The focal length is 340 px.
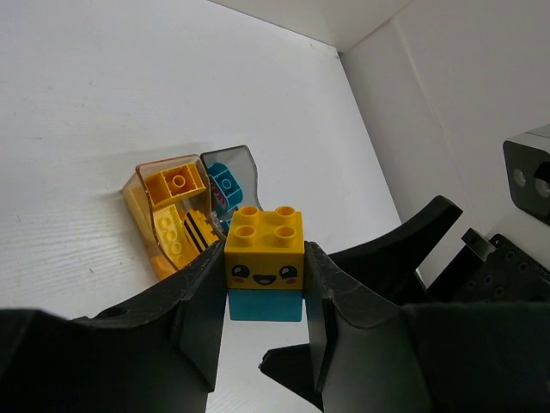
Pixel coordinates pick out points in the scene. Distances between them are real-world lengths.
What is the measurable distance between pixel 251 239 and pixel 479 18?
816 millimetres

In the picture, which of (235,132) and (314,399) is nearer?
(314,399)

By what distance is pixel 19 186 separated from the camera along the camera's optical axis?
0.32m

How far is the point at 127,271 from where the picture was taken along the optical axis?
0.36m

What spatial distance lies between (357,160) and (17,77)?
2.016ft

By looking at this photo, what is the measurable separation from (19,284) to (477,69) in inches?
33.62

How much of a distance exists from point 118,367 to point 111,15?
52.4 cm

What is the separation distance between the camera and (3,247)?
29.8cm

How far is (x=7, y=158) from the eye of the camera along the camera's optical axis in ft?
1.05

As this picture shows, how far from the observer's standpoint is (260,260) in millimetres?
131

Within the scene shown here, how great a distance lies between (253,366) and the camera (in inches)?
16.80

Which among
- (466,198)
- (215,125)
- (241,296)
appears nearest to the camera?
(241,296)

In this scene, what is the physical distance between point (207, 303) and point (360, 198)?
65.1 cm

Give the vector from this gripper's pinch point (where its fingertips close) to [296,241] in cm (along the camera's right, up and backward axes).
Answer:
(1.4, 0.4, 1.3)

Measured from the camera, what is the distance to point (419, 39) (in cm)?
77.6

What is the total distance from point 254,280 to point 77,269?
0.896ft

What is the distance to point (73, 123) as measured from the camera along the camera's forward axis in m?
0.37

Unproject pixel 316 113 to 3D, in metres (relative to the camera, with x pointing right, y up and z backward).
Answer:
(0.083, 0.209, -0.714)

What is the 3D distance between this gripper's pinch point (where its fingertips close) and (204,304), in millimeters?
53

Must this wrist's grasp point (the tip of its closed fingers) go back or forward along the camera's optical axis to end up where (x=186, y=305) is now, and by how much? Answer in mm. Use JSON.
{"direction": "back", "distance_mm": 67}

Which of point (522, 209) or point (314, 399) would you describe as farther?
point (522, 209)

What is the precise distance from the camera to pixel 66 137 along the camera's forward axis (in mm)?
362

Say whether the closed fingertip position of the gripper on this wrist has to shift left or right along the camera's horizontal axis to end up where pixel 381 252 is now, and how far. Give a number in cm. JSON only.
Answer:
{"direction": "right", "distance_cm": 7.0}

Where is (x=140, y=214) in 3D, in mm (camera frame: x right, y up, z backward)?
(-150, -4, -368)

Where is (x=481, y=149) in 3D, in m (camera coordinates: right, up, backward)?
(0.441, 0.134, -0.720)

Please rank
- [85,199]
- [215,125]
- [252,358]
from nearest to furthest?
[85,199] < [252,358] < [215,125]
